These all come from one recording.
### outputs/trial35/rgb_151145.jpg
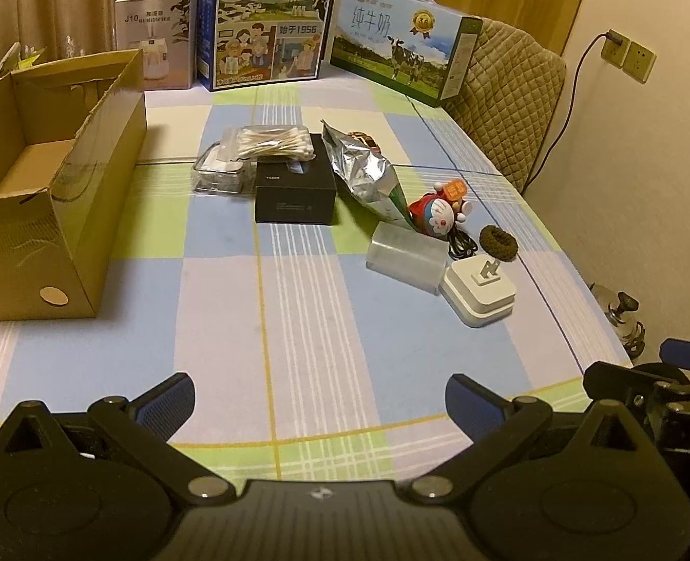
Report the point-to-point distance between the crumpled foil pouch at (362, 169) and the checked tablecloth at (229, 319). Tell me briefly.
21.9cm

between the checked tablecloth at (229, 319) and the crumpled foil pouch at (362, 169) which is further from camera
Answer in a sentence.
The farther one is the crumpled foil pouch.

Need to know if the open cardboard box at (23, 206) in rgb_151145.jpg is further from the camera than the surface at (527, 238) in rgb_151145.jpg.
No

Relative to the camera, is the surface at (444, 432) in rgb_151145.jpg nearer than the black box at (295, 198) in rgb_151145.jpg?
Yes

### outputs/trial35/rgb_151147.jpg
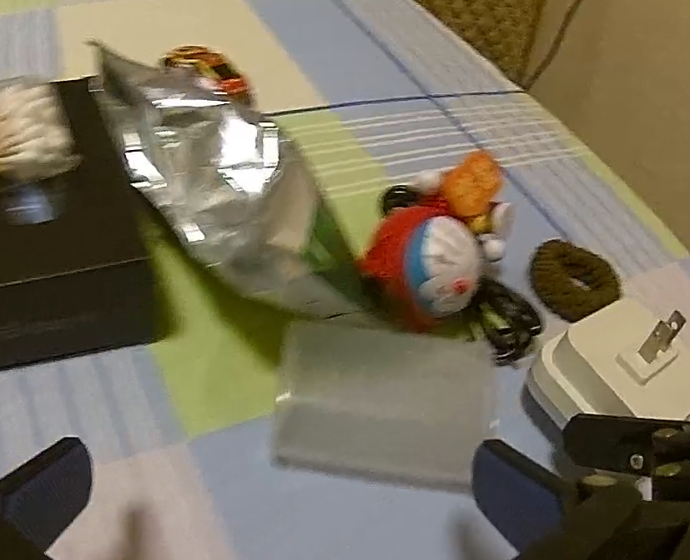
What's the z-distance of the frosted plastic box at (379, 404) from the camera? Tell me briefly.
About 19.6cm from the camera.

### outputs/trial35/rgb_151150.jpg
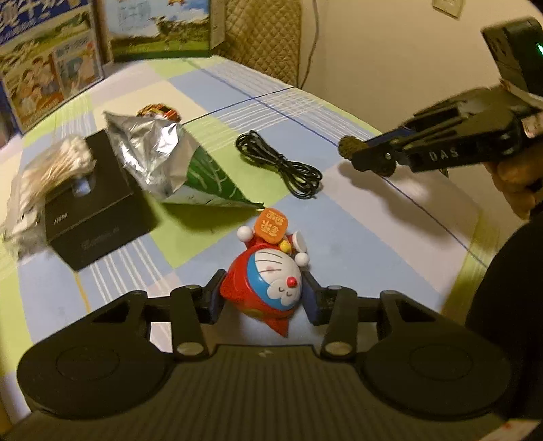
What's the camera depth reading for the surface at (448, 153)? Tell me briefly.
12.5cm from the camera.

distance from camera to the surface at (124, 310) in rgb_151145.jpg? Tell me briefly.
Roughly 28.0cm.

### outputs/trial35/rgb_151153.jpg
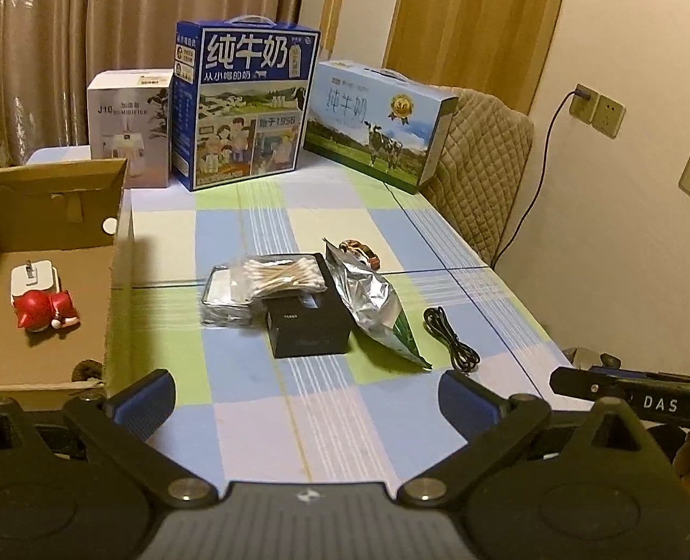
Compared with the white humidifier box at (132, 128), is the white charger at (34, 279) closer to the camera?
Yes

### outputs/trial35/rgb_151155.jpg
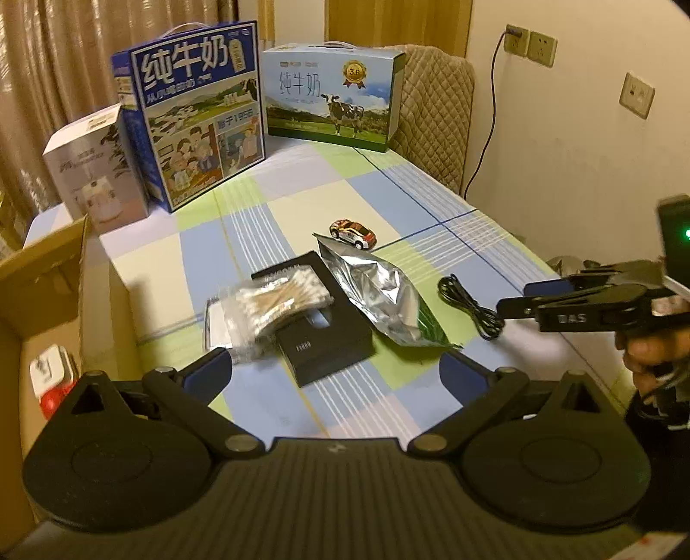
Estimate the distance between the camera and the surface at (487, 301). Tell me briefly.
36.8cm or so.

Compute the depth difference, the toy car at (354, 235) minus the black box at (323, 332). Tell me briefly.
13.6cm, approximately.

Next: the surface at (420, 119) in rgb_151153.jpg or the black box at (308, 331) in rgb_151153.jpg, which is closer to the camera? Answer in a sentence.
That's the black box at (308, 331) in rgb_151153.jpg.

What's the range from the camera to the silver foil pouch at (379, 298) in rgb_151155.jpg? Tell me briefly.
Looks like 31.7cm.

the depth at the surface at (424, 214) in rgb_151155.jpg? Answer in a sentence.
The surface at (424, 214) in rgb_151155.jpg sits about 48.7cm away.

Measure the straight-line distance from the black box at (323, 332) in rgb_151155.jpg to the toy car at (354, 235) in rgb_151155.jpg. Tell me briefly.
Straight line: 17.4cm.

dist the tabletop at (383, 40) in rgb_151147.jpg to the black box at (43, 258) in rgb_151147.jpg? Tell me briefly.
About 33.1cm, straight-line.

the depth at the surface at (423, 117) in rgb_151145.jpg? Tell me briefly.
Looks like 65.6cm.

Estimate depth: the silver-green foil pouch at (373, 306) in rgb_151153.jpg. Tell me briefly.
Maybe 44.0cm.

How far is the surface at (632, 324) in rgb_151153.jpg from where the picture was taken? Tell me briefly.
Roughly 81.5cm.

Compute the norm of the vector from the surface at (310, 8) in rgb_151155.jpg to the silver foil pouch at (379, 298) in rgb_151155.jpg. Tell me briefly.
Approximately 73.8cm.

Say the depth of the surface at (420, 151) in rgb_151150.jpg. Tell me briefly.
About 14.0cm from the camera.

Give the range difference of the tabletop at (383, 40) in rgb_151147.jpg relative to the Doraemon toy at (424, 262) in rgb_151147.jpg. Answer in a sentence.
It's 21.4cm deeper.

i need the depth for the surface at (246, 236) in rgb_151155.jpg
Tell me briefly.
Roughly 44.3cm from the viewpoint.

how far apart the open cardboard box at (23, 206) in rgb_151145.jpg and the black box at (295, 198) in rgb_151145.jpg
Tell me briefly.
Estimated: 24.8cm.

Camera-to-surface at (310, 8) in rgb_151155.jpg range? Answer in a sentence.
It's roughly 59.4cm from the lens.

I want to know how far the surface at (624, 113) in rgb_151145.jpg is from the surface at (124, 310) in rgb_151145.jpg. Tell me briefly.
approx 108.3cm

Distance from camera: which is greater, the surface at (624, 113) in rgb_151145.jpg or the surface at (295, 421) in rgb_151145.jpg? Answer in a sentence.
The surface at (624, 113) in rgb_151145.jpg is further away.

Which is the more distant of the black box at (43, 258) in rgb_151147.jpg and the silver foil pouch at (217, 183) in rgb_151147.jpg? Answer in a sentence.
It would be the silver foil pouch.

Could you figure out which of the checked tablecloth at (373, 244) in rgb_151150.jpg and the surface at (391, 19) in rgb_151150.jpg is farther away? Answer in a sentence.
The surface at (391, 19) in rgb_151150.jpg is further away.

